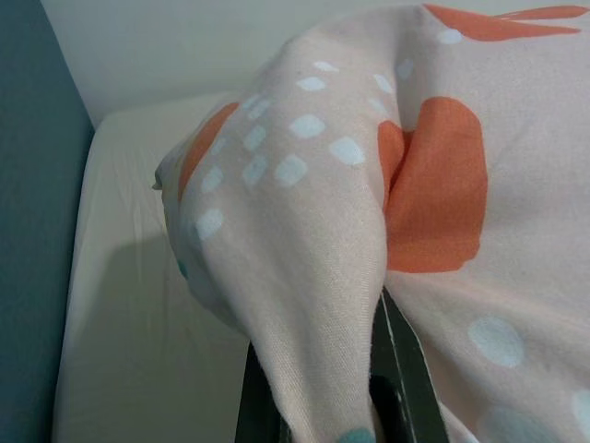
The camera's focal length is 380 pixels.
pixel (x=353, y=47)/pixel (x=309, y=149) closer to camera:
Pixel (x=309, y=149)
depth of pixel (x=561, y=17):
4.9 in
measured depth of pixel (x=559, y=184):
3.8 in
